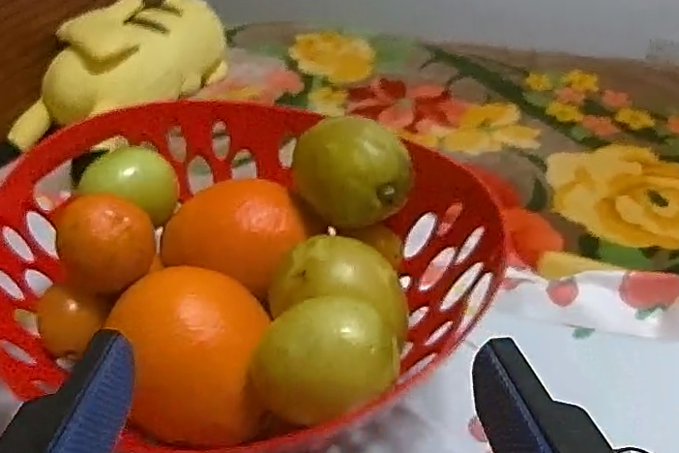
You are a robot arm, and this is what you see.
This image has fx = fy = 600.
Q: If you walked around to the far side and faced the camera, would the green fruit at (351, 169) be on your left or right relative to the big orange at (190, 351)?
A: left
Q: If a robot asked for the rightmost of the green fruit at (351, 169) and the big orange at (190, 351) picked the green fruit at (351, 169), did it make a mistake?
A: no
